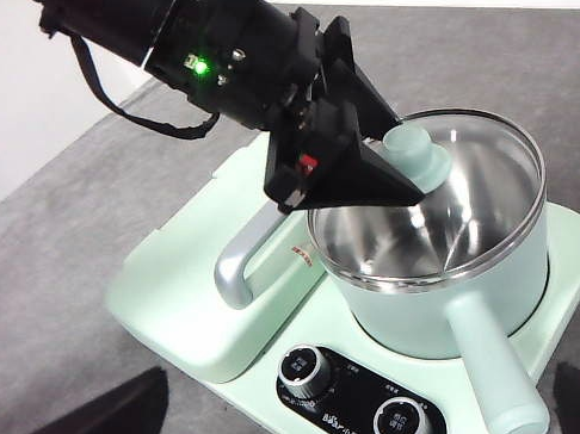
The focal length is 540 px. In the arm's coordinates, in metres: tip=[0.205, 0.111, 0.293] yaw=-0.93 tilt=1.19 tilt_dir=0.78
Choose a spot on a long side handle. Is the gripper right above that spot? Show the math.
Long side handle: pixel (489, 367)
Going straight down, the gripper lands: below the picture
Offset right in the picture ≈ 0.022 m
Offset up in the picture ≈ 0.096 m
Picture right, in the arm's axes = (cos(yaw), sin(yaw)) = (cos(-0.93), sin(-0.93)) = (0.598, -0.802)
Picture up, in the arm's axes = (-sin(yaw), cos(yaw)) = (0.802, 0.598)
Move = offset right · picture right + offset up · picture up = 0.022 · (0.598, -0.802) + 0.096 · (0.802, 0.598) = (0.090, 0.040) m
Target = tip + move = (0.205, 0.111) + (0.090, 0.040) = (0.295, 0.151) m
Length of the move = √(0.090² + 0.040²) = 0.098 m
Lined up (within 0.02 m)? 0.098 ≥ 0.02, so no
